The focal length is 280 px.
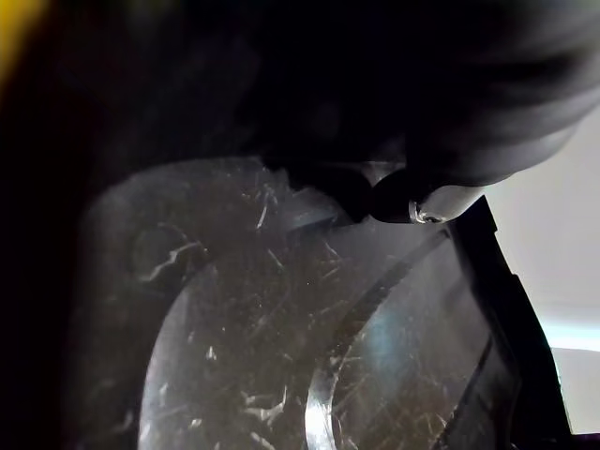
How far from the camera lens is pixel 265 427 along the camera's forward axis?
80 mm

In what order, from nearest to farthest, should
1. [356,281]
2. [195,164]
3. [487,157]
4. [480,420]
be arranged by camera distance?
[487,157], [195,164], [356,281], [480,420]

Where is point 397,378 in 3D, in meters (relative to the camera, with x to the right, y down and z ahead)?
(0.036, 0.057, 0.113)

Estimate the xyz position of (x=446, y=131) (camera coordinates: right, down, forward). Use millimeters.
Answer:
(30, -22, 62)

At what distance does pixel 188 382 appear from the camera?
2.80 inches

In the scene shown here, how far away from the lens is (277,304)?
0.090 metres

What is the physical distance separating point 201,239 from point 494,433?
166 millimetres

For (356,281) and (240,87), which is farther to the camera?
(356,281)

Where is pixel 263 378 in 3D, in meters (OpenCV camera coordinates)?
(-0.013, 0.042, 0.083)

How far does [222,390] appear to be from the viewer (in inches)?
2.98

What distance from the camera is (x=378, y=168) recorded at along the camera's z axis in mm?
109

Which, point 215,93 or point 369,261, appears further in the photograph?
point 369,261

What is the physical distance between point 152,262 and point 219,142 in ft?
0.127

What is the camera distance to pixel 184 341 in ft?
0.239

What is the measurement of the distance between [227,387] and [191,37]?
8.5 centimetres

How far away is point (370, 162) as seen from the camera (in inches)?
4.21

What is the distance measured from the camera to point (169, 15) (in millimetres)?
57

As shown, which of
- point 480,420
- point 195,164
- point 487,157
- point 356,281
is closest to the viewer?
point 487,157

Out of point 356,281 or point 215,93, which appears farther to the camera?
point 356,281

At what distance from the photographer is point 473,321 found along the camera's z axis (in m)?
0.167

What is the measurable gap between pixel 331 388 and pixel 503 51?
97 millimetres

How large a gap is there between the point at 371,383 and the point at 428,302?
5.3 cm

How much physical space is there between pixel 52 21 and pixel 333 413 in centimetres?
12.1
